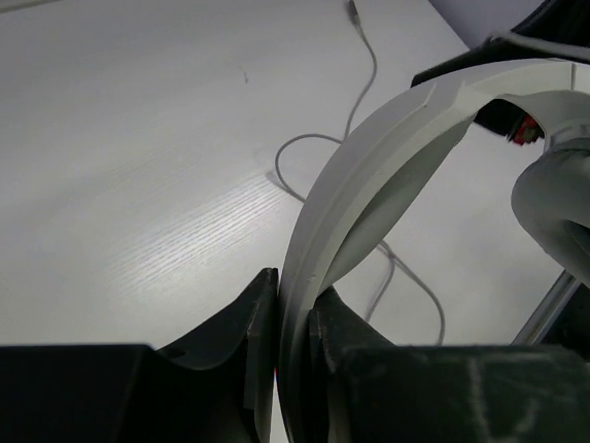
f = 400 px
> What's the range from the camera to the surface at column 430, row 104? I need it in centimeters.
10.5
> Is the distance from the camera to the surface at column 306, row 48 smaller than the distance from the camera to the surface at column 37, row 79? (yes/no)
No.
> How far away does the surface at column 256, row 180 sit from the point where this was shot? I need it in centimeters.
50.4
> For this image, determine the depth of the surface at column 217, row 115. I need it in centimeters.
52.2
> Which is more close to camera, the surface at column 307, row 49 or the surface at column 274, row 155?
surface at column 274, row 155
